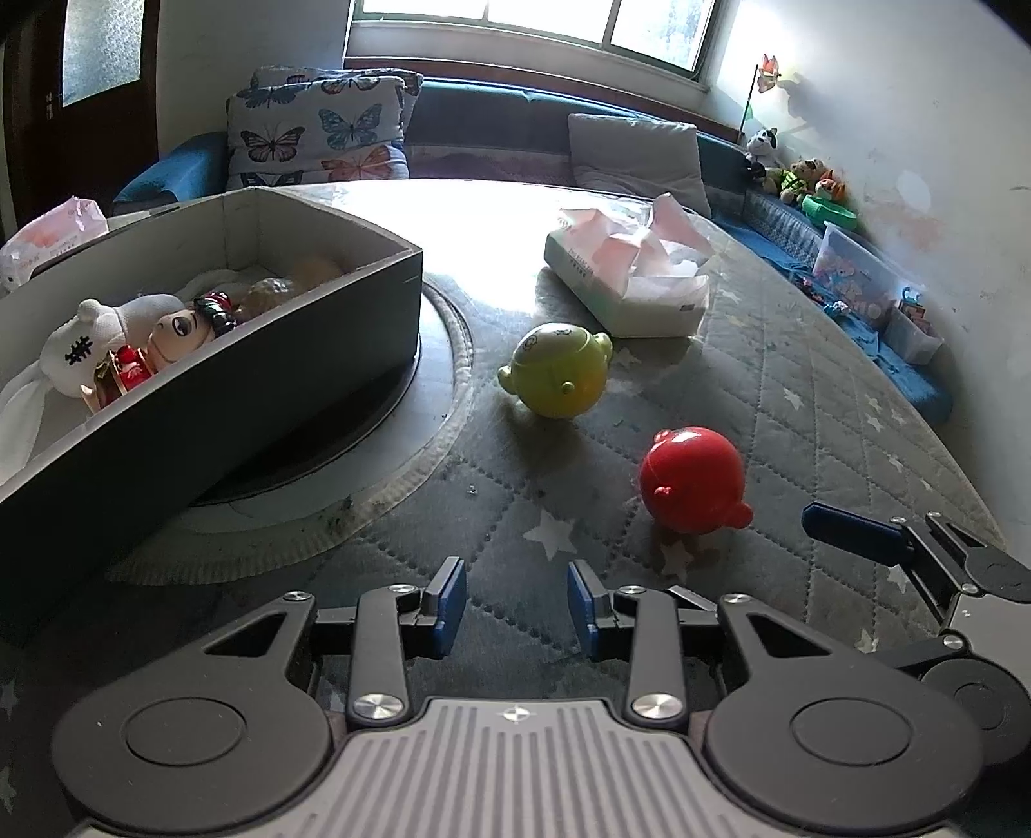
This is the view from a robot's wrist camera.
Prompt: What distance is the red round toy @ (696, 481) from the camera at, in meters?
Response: around 0.190 m

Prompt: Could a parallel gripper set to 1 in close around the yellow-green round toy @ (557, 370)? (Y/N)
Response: N

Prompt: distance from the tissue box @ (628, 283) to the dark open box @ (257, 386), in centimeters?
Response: around 23.1 cm

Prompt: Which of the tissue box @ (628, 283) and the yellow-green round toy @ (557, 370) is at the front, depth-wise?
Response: the yellow-green round toy

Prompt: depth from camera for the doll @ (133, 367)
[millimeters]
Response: around 167 mm

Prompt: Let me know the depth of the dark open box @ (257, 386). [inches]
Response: around 7.1 in

